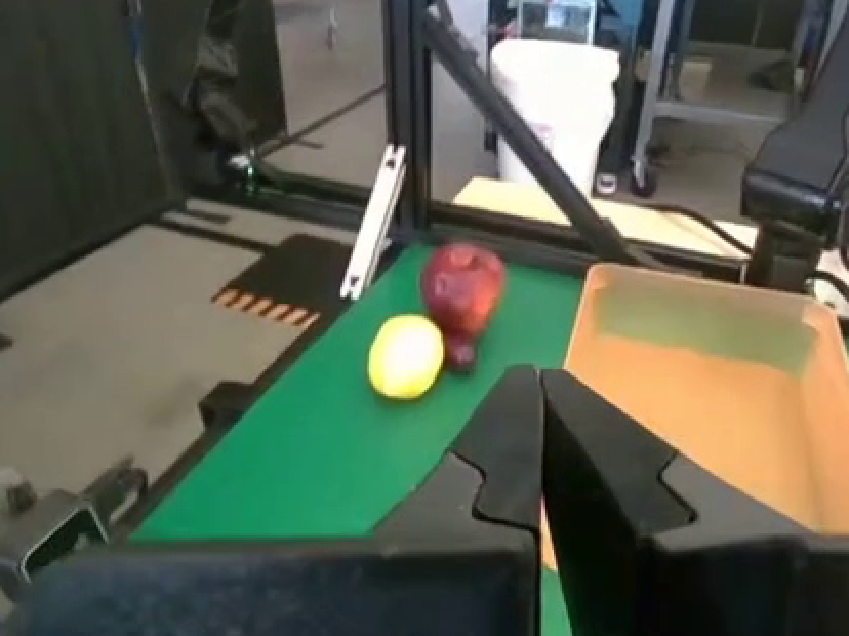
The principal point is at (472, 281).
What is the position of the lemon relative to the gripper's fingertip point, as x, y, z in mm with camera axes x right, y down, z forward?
(-60, 35, 366)
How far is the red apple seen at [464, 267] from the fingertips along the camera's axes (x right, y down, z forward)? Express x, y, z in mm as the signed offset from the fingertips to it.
(-19, -31, 408)
